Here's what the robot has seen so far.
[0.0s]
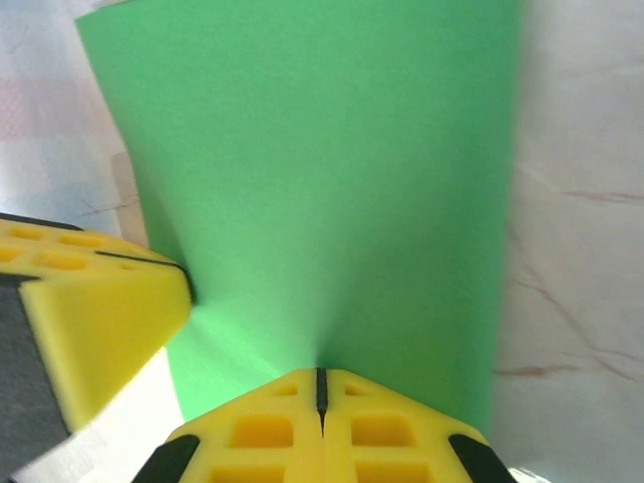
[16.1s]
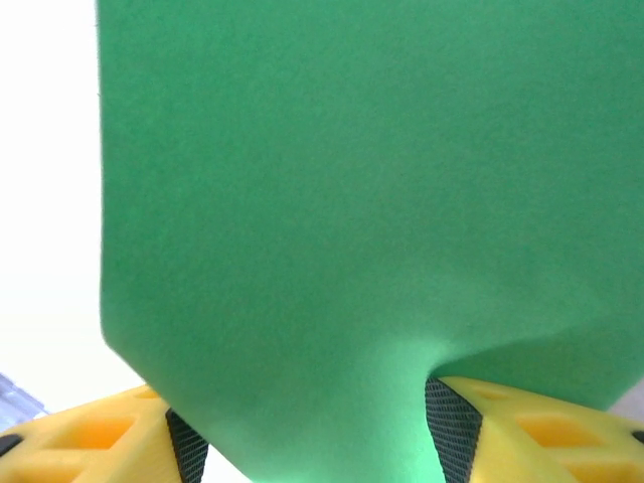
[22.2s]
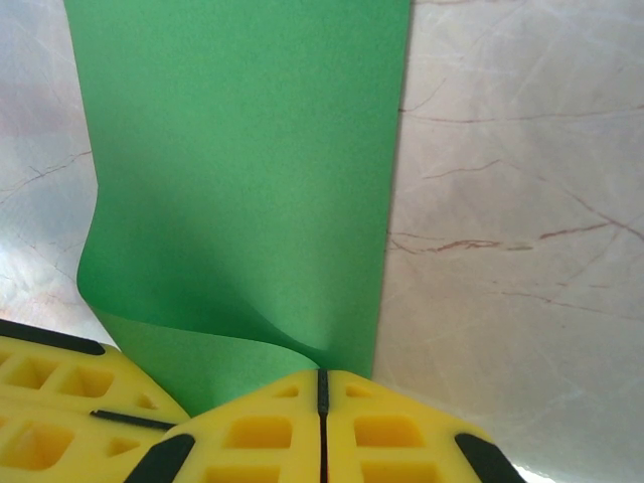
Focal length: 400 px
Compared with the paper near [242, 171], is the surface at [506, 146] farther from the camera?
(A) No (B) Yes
(A)
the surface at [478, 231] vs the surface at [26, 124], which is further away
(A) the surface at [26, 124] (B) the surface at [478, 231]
(A)
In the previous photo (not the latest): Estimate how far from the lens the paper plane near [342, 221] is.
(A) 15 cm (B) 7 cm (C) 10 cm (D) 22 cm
(B)
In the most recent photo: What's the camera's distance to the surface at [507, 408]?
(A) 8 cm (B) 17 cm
(A)
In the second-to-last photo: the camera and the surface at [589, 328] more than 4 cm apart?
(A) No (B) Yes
(B)
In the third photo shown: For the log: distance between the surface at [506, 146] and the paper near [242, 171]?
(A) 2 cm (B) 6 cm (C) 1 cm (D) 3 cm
(B)
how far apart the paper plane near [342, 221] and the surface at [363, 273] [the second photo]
1 cm
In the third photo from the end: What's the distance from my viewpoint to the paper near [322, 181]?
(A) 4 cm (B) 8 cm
(B)
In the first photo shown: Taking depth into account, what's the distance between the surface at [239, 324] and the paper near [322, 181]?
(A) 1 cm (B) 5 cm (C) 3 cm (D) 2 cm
(B)
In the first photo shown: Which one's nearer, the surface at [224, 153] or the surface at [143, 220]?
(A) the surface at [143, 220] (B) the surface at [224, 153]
(B)
